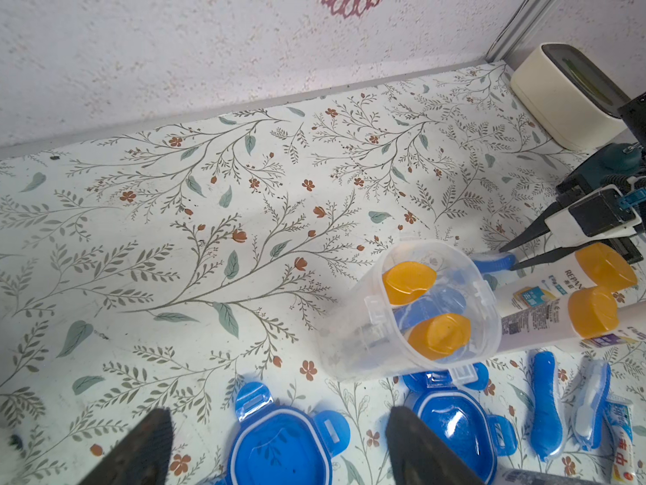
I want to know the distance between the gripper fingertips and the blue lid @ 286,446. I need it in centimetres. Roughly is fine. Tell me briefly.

Approximately 18 cm.

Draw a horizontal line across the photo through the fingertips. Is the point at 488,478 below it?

Yes.

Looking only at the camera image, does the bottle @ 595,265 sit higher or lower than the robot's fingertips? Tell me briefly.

The bottle @ 595,265 is higher in the camera image.

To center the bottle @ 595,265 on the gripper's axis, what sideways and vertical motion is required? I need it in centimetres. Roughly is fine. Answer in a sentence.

It's 28 cm right and 4 cm down.

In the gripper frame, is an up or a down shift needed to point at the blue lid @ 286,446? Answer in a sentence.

Move the gripper down.

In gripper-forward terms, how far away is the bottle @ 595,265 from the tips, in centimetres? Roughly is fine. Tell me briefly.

Close to 17 cm.

